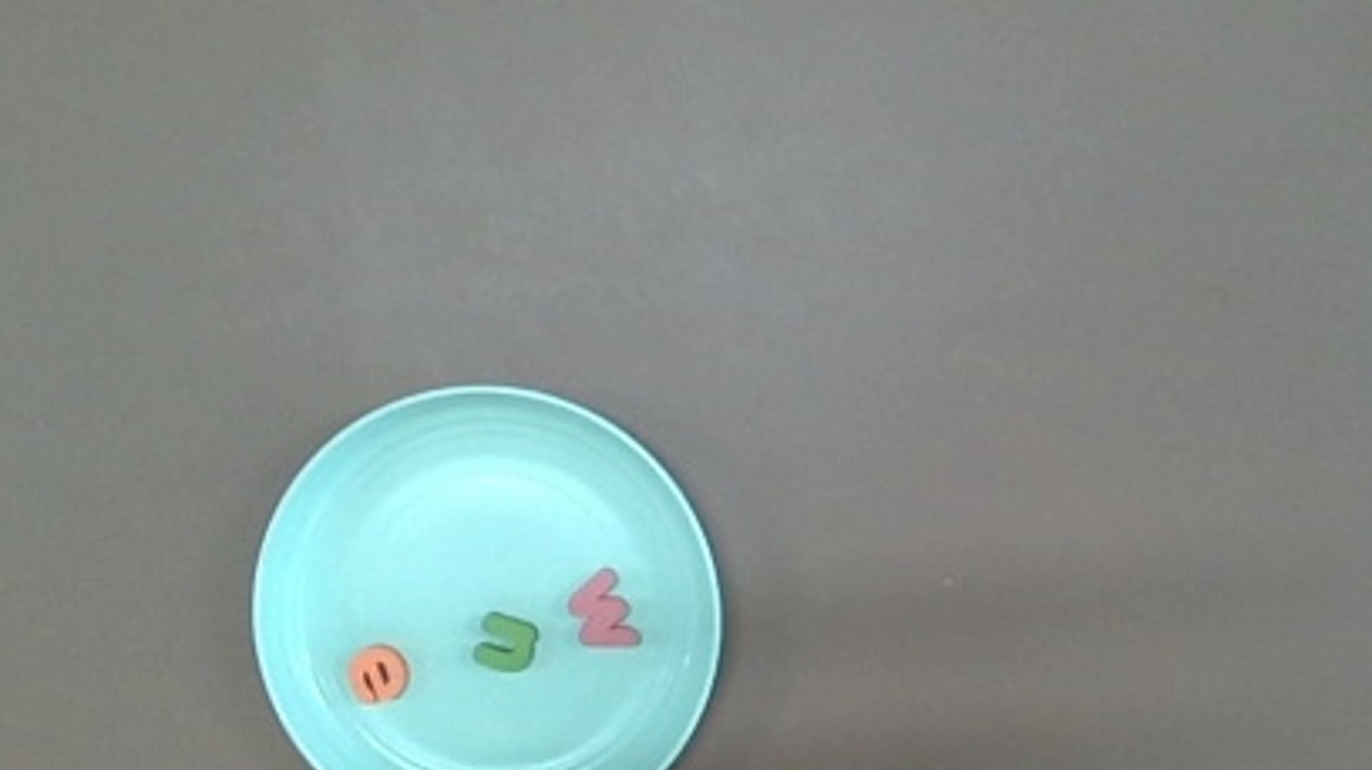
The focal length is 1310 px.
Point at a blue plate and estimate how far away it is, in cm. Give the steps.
Location: (489, 613)
Endpoints: (253, 617), (721, 617)
Apparent size = 721 - 253 = 468 px
Actual size ≈ 19.8 cm
Distance = focal length × actual size / apparent size = 1310 × 19.8 / 468 = 55.4 cm
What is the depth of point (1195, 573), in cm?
56.5
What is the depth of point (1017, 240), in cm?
55.0
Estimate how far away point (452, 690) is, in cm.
57.4
